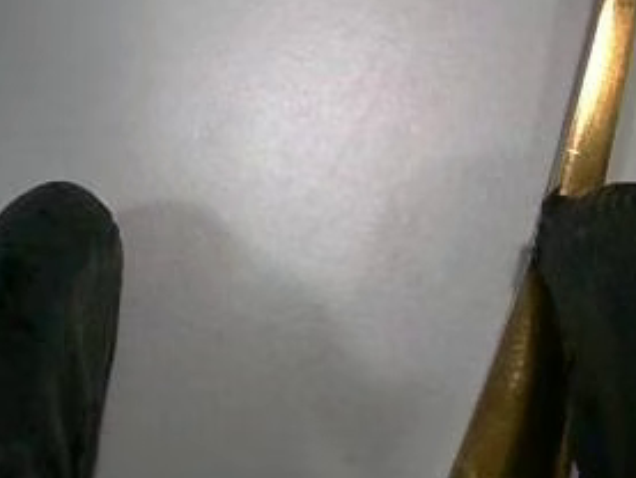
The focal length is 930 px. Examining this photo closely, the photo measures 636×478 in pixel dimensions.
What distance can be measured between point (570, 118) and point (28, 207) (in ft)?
0.210

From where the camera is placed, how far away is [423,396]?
106 millimetres

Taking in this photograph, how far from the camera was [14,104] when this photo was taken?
0.113 metres

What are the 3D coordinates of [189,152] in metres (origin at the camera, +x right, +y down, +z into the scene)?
(-0.016, -0.010, 0.112)

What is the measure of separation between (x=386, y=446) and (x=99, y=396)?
1.27 inches

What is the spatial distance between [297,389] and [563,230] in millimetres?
34

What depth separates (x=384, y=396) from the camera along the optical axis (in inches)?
4.18

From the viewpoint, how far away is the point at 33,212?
0.089 meters

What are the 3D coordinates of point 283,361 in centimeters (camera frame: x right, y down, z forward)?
(-0.4, 1.4, 10.7)

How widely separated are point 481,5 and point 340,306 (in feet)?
0.137

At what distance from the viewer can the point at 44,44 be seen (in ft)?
0.375

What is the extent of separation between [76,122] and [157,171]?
0.012 metres

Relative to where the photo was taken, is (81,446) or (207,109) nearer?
(81,446)

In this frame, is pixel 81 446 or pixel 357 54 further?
pixel 357 54

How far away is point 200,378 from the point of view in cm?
10.6

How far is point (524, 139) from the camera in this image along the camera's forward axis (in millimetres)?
114

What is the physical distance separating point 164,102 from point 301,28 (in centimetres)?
1.9

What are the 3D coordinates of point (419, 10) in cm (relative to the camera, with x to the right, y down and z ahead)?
(1.3, -2.9, 11.6)

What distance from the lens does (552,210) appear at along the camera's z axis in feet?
0.376

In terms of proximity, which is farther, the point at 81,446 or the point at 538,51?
the point at 538,51

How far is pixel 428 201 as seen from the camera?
0.367ft
